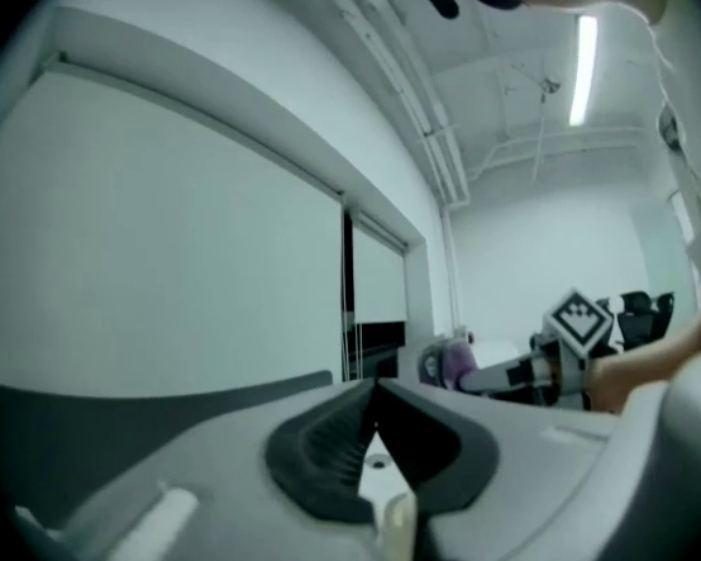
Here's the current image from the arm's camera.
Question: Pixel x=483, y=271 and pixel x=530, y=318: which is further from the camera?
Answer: pixel x=483, y=271

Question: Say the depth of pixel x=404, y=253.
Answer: 1.60m

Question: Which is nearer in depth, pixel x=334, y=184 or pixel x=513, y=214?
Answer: pixel x=334, y=184

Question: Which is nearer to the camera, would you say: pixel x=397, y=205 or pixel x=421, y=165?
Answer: pixel x=397, y=205

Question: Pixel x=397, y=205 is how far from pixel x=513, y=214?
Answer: 2.26m

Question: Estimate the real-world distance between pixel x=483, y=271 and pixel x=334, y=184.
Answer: 2.38m

